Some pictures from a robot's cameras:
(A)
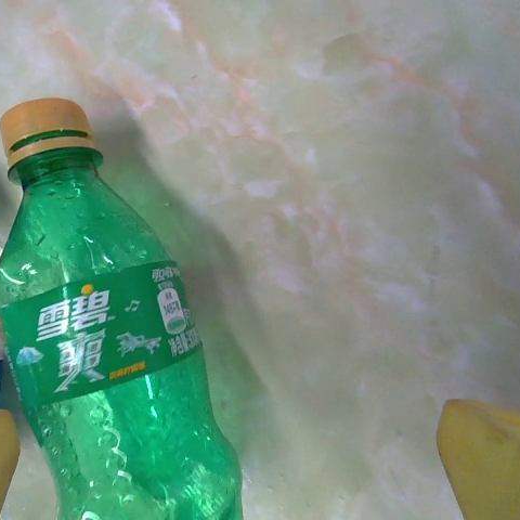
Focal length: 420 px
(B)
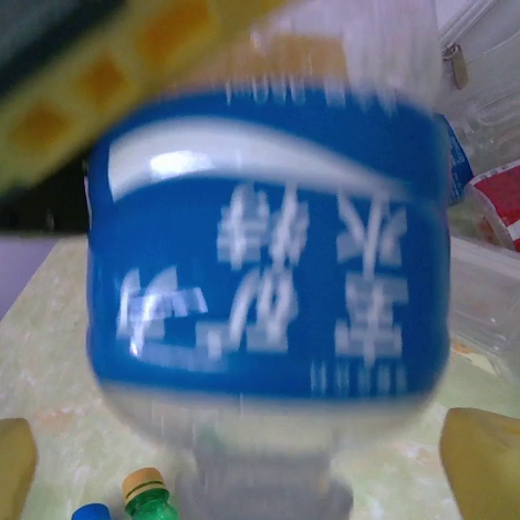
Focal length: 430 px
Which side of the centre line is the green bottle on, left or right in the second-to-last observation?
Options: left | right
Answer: left
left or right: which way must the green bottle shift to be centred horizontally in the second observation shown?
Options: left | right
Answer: right
